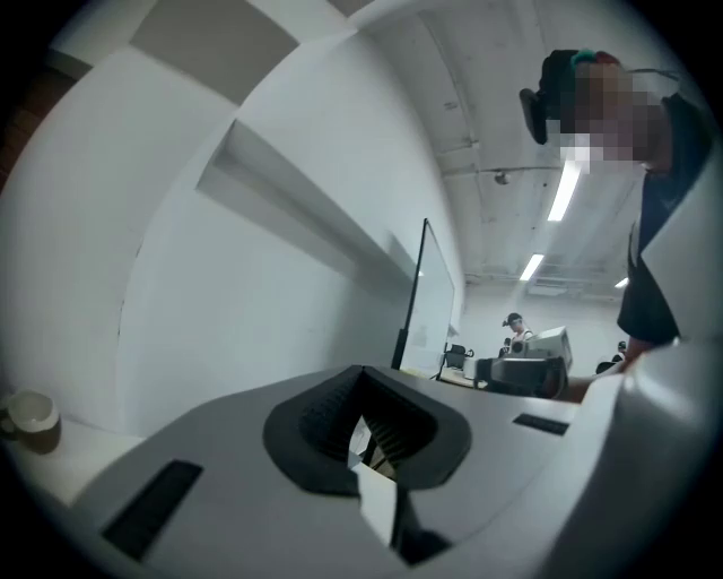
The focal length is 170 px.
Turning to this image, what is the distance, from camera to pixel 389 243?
826mm

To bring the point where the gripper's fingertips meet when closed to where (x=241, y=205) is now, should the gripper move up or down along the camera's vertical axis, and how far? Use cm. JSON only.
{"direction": "up", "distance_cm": 30.1}

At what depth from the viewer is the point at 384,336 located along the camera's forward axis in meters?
1.18

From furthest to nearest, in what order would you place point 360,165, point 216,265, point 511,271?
point 511,271 > point 360,165 > point 216,265

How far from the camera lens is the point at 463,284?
412.3cm

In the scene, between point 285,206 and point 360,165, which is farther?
point 360,165

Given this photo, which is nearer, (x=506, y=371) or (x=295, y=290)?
(x=506, y=371)

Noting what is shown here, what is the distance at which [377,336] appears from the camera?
3.653ft

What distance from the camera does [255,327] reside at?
0.50 m

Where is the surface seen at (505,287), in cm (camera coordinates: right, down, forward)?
(407.3, 4.3, 397.6)

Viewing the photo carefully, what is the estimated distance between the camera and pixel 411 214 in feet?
3.47

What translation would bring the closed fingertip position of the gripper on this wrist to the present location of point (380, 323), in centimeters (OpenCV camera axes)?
(11.7, 20.0, 101.2)

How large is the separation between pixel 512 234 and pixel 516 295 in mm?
2273

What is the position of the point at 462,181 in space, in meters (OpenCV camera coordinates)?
(1.340, -1.392, 1.853)

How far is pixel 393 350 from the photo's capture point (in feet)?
4.35

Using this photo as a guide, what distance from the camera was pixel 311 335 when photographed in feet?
2.25

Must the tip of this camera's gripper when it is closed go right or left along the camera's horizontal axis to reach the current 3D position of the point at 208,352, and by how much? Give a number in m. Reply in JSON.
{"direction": "left", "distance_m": 0.454}

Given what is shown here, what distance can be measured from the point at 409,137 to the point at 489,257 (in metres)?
3.47

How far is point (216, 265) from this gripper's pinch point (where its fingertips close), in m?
0.52

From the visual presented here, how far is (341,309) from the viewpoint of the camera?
2.693 feet

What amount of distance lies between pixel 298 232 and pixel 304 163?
0.25 m

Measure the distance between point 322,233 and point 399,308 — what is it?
0.89m

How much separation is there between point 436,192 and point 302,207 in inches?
63.09

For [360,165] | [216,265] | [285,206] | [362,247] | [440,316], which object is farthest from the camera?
[440,316]

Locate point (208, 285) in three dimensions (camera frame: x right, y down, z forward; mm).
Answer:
(-427, -2, 380)

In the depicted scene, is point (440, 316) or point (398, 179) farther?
point (440, 316)

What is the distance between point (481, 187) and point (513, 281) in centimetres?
365.1
